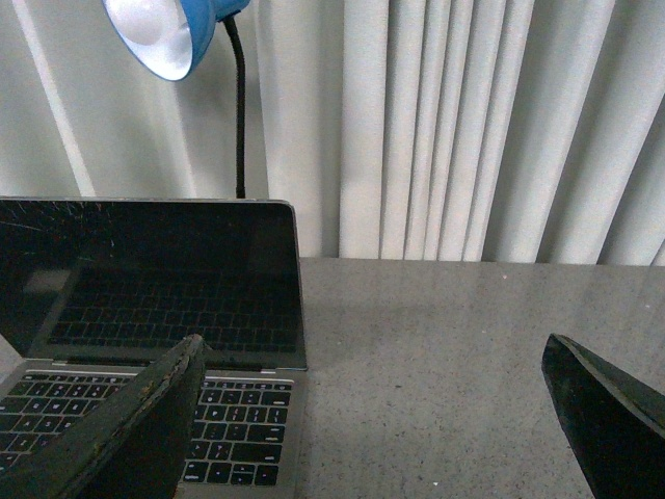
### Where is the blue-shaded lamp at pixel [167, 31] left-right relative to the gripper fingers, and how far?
15.1 cm left

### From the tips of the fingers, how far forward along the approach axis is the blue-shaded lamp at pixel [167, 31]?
32.5 cm

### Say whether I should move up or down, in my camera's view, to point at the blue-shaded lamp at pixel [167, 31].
Up

